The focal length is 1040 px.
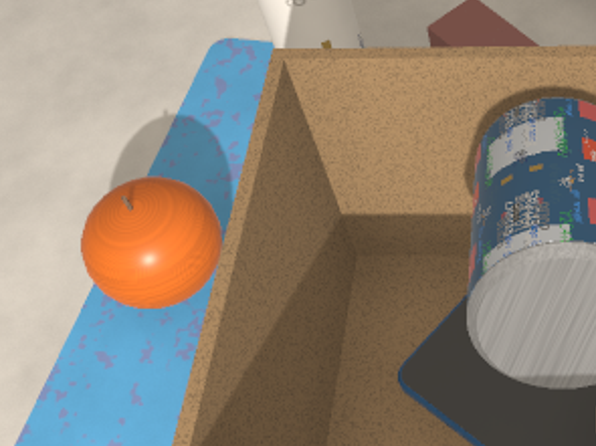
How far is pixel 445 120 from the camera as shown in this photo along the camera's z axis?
48.8 centimetres

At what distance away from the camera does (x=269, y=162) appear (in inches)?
17.96

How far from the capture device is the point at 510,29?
2.101ft

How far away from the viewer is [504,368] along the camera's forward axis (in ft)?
1.307

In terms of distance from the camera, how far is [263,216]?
0.450 m

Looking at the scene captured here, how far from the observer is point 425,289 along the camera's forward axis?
58.3 centimetres

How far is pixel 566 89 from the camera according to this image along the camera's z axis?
454 mm

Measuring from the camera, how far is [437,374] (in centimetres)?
54.4
